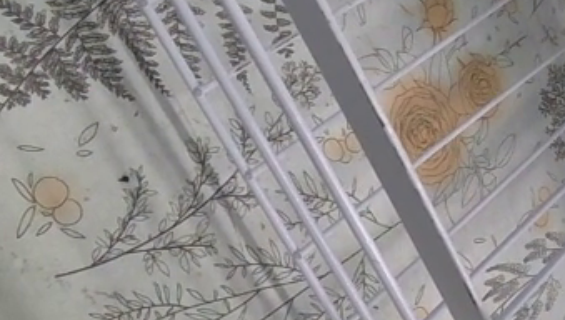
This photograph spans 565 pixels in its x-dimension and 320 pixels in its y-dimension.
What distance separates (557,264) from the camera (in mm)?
322

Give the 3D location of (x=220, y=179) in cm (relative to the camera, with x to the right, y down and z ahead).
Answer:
(-2.1, 0.7, 25.2)

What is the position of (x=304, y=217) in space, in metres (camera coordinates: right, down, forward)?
(0.008, 0.019, 0.237)

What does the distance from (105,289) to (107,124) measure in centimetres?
5.2

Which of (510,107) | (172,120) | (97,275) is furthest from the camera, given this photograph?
(510,107)

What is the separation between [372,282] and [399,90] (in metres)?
0.080

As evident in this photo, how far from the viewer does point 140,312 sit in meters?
0.229

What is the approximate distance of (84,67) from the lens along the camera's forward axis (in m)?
0.235

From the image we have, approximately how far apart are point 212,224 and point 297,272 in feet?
0.122

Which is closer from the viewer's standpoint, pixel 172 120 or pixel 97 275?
pixel 97 275

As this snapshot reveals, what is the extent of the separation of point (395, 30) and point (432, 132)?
0.045 metres

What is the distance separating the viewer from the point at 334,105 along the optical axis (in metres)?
0.281

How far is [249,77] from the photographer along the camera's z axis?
265 mm

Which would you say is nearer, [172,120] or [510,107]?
[172,120]

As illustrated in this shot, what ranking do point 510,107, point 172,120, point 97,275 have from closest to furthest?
point 97,275 < point 172,120 < point 510,107

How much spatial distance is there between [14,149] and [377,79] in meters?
0.141

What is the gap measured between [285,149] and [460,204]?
0.088 metres

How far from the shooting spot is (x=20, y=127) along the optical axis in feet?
0.730

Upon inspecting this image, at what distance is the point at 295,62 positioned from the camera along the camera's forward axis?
27.6cm

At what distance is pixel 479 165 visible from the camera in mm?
316

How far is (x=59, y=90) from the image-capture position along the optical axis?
230 millimetres

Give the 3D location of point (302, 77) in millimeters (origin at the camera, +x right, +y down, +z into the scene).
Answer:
(8, -30, 276)
